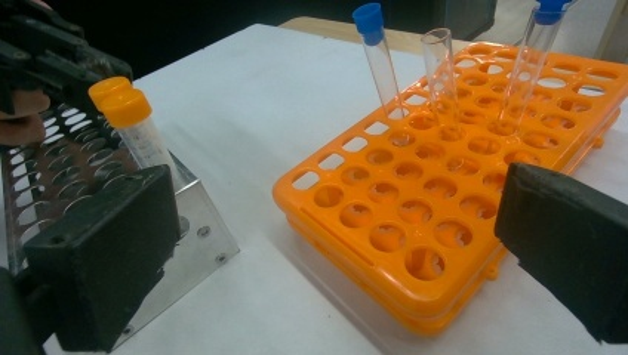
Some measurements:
Which horizontal direction does the cap at (128, 110) take toward the orange rack at (388, 198) in this image, right or left? Answer: right
The blue-capped tube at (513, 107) doesn't move. Which way, right or left, does the cap at (128, 110) need to travel in the image to reach it? Answer: right
Does the cap at (128, 110) come in narrower than 0.8 centimetres? True or false? Answer: false
If the blue-capped tube is your reference, is the orange rack at (388, 198) up or down in this image? Answer: down
